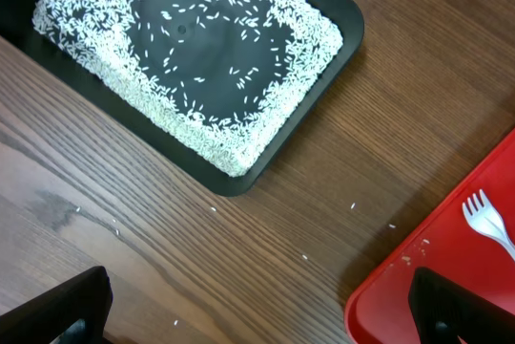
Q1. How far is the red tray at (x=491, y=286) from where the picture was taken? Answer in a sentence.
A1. The camera is 30.8cm from the red tray at (x=491, y=286).

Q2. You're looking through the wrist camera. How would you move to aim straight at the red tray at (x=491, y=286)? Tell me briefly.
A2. Approximately 23.1cm to the right and 16.6cm down.

